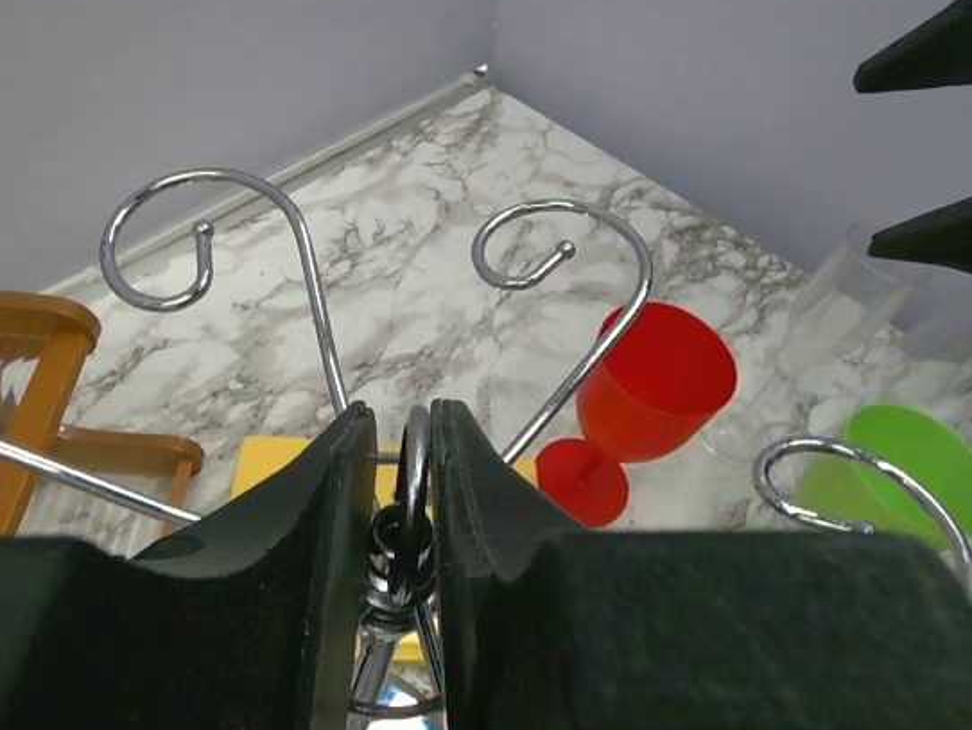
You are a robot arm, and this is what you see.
the yellow book located at (264, 454) L/R of the jaws	left
side offset from the fingertips to the green cup located at (838, 488)	right by 0.236 metres
the yellow book located at (264, 454) approach depth from the jaw tips	0.171 metres
gripper advance to level with the green cup located at (838, 488)	0.100 metres
